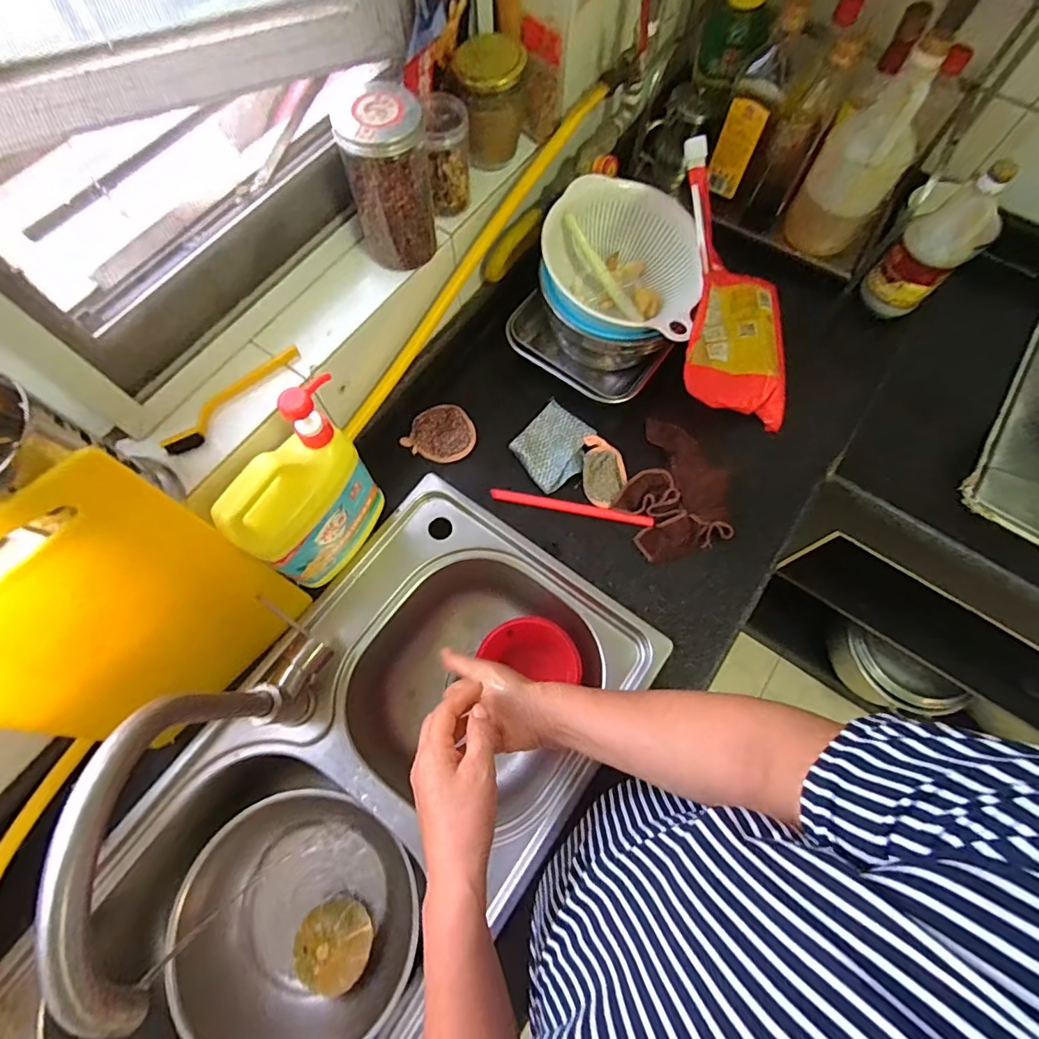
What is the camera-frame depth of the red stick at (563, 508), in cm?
69.2
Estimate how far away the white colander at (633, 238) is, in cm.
67.9
